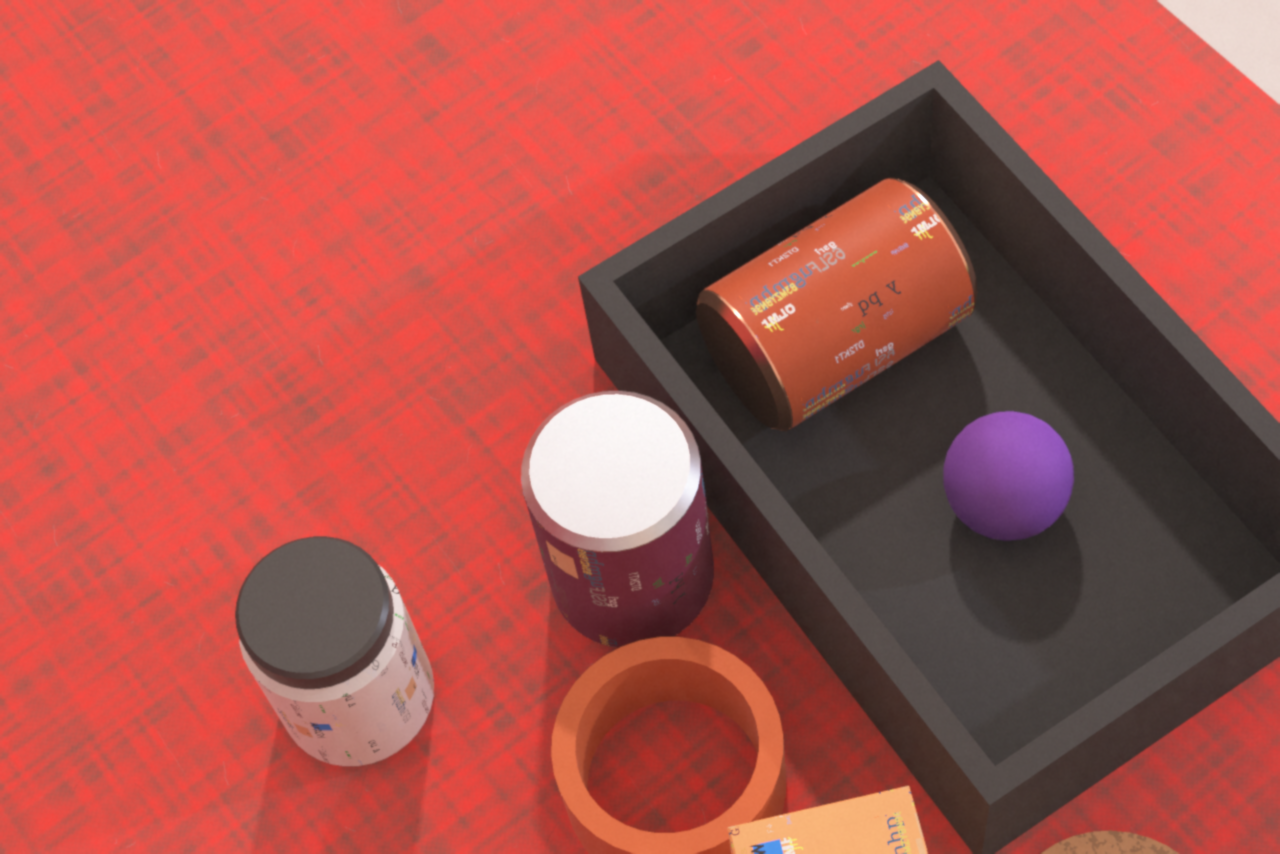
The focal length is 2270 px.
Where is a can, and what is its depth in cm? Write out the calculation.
Pixel: (837, 303)
Endpoints: (722, 375), (954, 229)
Span in pixels = √((954 − 722)² + (375 − 229)²) = 274 px
Real span ≈ 12.5 cm
Distance from the camera = focal length × real span ÷ span in pixels = 2270 × 12.5 ÷ 274 = 103.6 cm
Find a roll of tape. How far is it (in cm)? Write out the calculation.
Pixel: (647, 685)
Endpoints: (552, 745), (783, 745)
Span in pixels = 783 − 552 = 231 px
Real span ≈ 9.5 cm
Distance from the camera = focal length × real span ÷ span in pixels = 2270 × 9.5 ÷ 231 = 93.4 cm
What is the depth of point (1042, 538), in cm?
101.4
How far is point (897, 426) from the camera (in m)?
1.047
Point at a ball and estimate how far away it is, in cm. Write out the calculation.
Pixel: (1008, 476)
Endpoints: (961, 433), (1055, 519)
Span in pixels = √((1055 − 961)² + (519 − 433)²) = 127 px
Real span ≈ 5.5 cm
Distance from the camera = focal length × real span ÷ span in pixels = 2270 × 5.5 ÷ 127 = 98.3 cm
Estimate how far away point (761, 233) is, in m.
1.057
